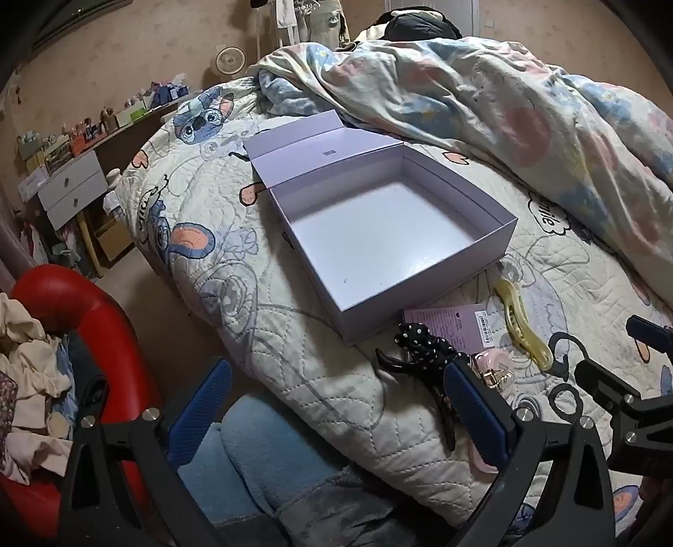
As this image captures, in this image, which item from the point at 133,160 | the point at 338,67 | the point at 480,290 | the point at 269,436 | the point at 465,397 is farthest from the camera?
the point at 338,67

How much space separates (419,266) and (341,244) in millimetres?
98

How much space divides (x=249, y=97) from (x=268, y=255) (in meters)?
0.723

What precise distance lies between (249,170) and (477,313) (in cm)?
45.1

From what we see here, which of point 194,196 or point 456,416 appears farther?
point 194,196

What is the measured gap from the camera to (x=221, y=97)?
61.7 cm

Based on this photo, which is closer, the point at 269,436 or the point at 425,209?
the point at 269,436

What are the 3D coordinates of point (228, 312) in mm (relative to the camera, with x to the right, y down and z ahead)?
(-115, 29, 260)

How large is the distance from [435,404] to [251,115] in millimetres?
899

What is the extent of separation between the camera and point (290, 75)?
23.80 inches

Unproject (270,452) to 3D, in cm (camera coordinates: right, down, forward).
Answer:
(-6.2, 15.8, 20.2)

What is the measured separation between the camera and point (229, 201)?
1.280 ft

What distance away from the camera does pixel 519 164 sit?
0.350 meters

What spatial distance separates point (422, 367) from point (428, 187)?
0.279 metres

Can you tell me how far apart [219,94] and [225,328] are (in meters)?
0.789

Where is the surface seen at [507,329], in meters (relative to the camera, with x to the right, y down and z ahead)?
(0.180, 0.046, 0.225)

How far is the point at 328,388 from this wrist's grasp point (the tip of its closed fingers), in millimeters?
93

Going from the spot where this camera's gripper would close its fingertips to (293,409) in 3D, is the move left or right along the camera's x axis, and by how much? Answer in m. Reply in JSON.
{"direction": "left", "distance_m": 0.038}

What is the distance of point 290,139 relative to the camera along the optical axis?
0.489 metres

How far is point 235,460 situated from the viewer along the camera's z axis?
0.199m

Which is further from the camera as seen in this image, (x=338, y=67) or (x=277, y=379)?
(x=338, y=67)

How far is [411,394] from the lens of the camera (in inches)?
7.79

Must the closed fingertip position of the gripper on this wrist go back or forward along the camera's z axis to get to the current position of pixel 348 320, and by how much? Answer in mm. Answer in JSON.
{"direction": "forward", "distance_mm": 74}

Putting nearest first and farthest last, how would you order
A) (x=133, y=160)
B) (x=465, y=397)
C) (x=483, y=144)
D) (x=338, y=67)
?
(x=465, y=397)
(x=483, y=144)
(x=133, y=160)
(x=338, y=67)

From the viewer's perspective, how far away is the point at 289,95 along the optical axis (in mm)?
614

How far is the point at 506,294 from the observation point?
0.786 ft

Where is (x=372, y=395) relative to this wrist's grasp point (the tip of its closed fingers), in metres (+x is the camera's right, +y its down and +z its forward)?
(0.031, 0.057, 0.069)
